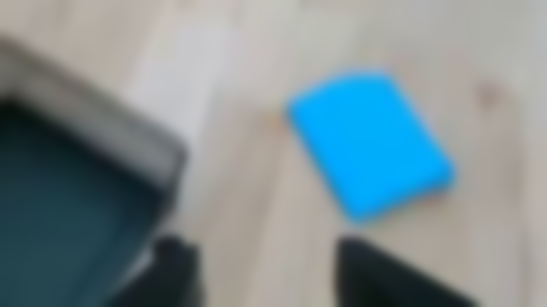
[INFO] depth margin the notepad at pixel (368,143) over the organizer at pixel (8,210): 72 mm.
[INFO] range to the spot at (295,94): 359 mm.
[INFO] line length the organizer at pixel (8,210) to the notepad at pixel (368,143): 193 mm.
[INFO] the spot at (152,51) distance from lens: 347 mm.
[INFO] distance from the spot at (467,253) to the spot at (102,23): 242 mm.
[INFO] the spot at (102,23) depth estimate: 347 mm.
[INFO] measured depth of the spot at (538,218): 361 mm.
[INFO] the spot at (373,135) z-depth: 349 mm.
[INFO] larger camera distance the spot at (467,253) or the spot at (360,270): The spot at (467,253).
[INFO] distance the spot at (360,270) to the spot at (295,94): 272 mm.
